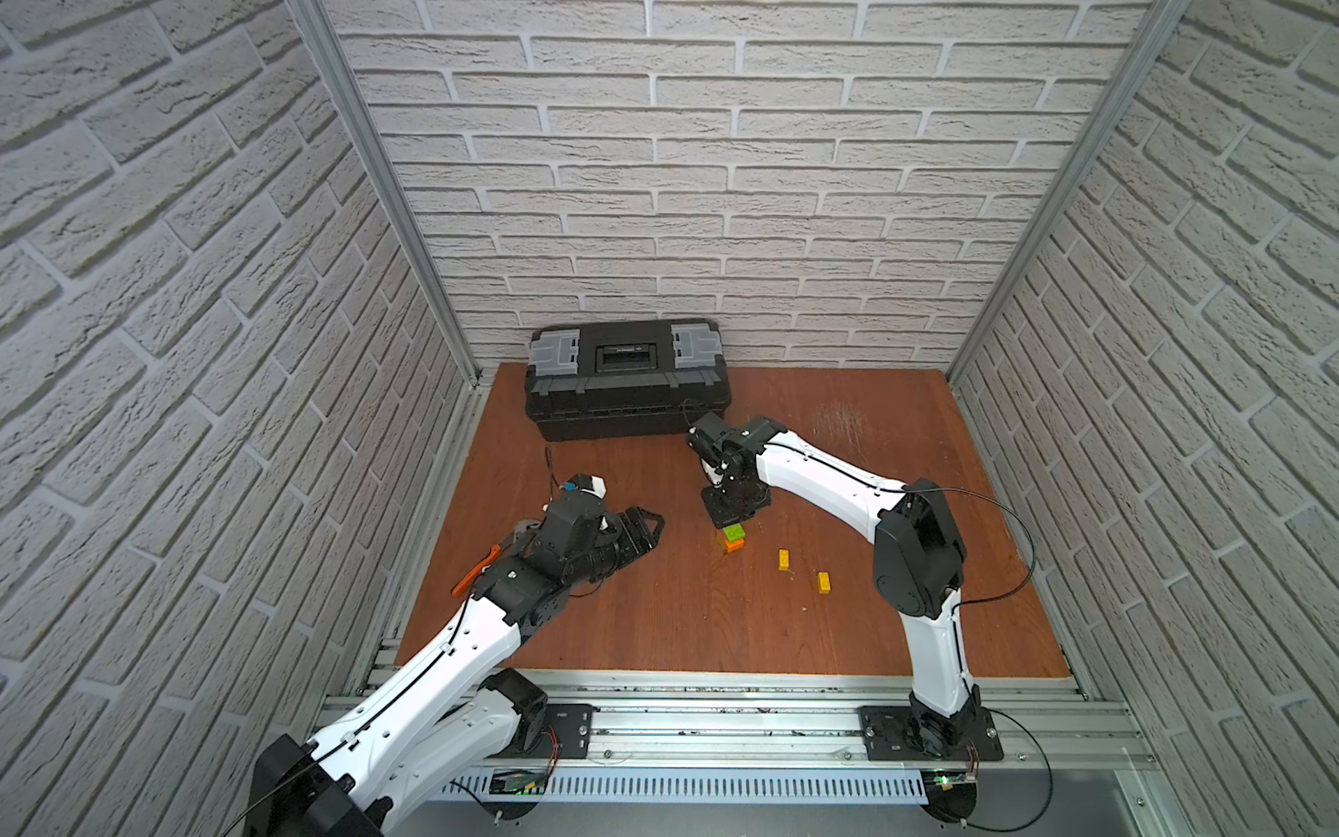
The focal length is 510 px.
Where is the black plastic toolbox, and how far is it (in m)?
(648, 376), 0.983 m
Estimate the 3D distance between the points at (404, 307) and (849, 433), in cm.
95.2
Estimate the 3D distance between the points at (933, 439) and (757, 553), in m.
0.50
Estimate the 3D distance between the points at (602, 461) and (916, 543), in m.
0.69
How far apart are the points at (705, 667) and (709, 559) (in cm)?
18.6
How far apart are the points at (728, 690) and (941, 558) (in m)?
0.45
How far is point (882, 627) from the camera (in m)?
0.87
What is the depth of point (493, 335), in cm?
118.6
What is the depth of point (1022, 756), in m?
0.74
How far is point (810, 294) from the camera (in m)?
1.10
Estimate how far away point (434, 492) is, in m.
1.07
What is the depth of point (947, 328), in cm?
116.5
